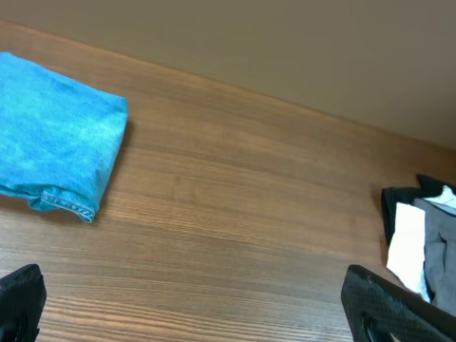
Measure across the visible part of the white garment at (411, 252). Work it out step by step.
Physical size ~ 6.8 cm
Opposite edges: (389, 254), (424, 252)
Size in pixels = sqrt((424 - 389)**2 + (254 - 252)**2) = 35 px
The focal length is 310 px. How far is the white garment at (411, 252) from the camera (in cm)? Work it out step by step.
Depth = focal length * physical size / size in pixels = 310 * 6.8 / 35 = 60.2 cm
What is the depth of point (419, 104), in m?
0.73
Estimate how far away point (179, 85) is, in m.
0.66
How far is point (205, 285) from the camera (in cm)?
46.1
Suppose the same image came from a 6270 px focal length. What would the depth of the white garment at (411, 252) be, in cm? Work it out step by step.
Depth = focal length * physical size / size in pixels = 6270 * 6.8 / 35 = 1218.2 cm
